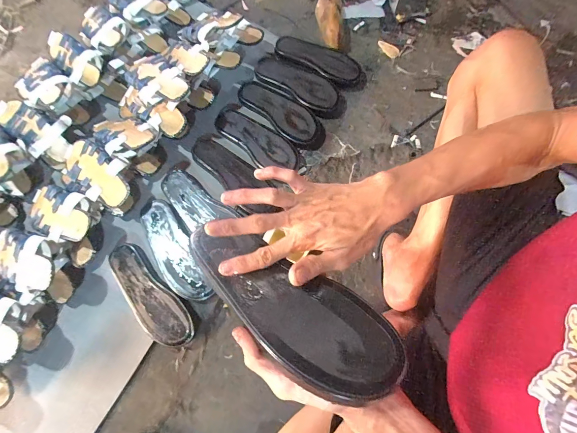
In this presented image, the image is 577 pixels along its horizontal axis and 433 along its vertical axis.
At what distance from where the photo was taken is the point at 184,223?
2.171 feet

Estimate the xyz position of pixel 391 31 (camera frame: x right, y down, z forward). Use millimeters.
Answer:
(304, -546, 866)

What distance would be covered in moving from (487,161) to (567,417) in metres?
0.241

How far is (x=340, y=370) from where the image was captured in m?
0.244

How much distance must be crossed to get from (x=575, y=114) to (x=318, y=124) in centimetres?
51.8

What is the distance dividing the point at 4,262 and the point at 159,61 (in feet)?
1.841

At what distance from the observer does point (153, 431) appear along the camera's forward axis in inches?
22.41

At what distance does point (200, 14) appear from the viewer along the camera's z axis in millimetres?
917

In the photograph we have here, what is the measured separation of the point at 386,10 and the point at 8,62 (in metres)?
1.190

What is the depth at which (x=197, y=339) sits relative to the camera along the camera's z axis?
2.116 ft

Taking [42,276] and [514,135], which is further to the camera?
[42,276]

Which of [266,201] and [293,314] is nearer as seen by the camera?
[293,314]

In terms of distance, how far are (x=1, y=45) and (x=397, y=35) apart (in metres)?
1.240

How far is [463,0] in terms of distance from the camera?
89.2 cm

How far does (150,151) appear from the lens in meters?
0.751

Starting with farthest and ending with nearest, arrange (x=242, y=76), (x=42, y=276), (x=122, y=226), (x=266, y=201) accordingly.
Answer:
(x=242, y=76) → (x=122, y=226) → (x=42, y=276) → (x=266, y=201)

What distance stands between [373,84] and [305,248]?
0.667m

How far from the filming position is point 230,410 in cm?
59.1

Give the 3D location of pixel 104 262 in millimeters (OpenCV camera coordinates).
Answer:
(-422, 106, 673)

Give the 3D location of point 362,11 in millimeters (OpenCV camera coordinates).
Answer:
(226, -630, 899)

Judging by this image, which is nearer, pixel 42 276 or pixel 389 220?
pixel 389 220

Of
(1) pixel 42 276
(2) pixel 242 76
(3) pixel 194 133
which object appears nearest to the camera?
(1) pixel 42 276

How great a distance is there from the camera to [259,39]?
0.822 metres
